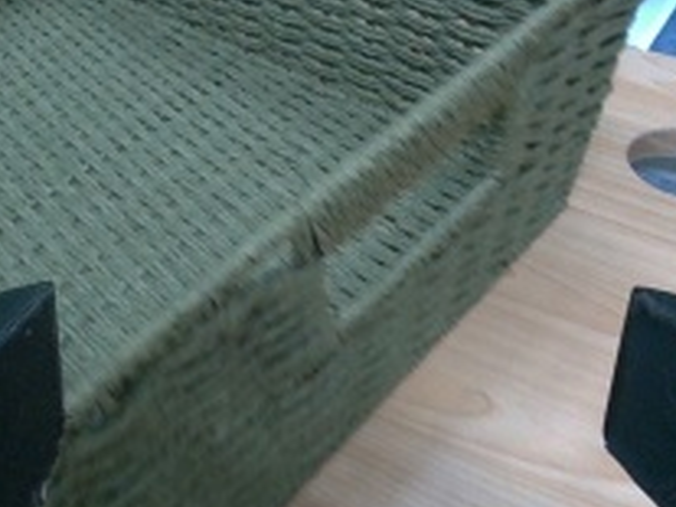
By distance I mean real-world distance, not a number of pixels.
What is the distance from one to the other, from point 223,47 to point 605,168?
21.5 cm

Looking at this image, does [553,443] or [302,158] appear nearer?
[553,443]

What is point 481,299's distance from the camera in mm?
285

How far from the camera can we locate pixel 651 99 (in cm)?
37.7

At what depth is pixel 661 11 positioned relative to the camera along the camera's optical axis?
157.2 centimetres

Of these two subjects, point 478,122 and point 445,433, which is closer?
point 478,122

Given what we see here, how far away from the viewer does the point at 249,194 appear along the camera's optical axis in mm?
324

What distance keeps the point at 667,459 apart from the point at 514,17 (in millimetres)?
249

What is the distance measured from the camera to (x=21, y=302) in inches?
3.26

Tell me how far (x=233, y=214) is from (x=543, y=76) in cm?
14.6

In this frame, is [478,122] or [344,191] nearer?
[344,191]

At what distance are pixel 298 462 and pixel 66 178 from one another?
0.197 meters

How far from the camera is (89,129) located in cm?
36.1

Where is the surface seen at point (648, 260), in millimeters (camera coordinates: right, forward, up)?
(124, 300, -3)

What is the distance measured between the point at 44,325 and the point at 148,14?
39.6cm

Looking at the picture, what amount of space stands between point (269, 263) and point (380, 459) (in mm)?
114

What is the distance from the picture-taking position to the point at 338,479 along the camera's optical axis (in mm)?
233

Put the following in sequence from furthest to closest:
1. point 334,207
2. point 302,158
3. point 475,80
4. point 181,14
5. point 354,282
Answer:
point 181,14 → point 302,158 → point 354,282 → point 475,80 → point 334,207

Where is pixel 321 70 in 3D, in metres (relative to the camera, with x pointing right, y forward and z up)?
(-0.010, 0.380, 0.096)

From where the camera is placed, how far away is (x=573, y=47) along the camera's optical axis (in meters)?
0.233

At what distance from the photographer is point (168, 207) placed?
319mm

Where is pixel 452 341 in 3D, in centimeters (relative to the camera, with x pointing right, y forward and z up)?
(4.2, 27.0, -3.3)

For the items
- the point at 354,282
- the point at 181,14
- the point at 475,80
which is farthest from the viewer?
the point at 181,14
